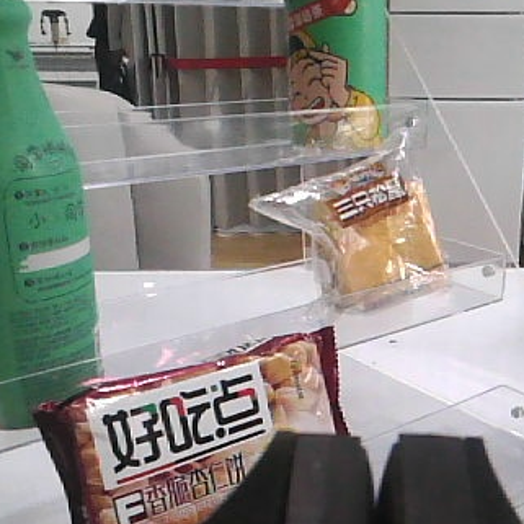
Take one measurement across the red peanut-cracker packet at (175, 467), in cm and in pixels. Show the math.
Real size ≈ 13.3 cm
Opposite edges: (68, 498), (343, 420)
Size in pixels = √((343 − 68)² + (498 − 420)²) = 286 px
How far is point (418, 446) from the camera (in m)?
0.110
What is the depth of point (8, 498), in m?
0.483
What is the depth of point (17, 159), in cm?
32.2
